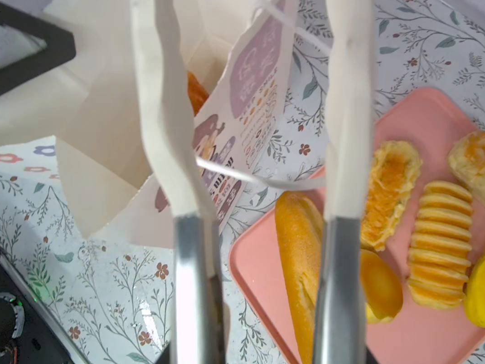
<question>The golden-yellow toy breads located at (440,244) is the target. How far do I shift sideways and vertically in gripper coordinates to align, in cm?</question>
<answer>right by 20.9 centimeters, down by 15.7 centimeters</answer>
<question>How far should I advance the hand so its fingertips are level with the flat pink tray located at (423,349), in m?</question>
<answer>0.170 meters</answer>
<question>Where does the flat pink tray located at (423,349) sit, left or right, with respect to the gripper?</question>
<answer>right</answer>
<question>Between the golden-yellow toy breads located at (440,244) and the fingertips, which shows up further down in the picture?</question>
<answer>the fingertips</answer>
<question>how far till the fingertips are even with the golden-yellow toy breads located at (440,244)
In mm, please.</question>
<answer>216 millimeters</answer>
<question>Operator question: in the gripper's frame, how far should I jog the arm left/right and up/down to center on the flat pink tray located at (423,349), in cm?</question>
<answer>right by 19.2 centimeters, down by 26.9 centimeters</answer>
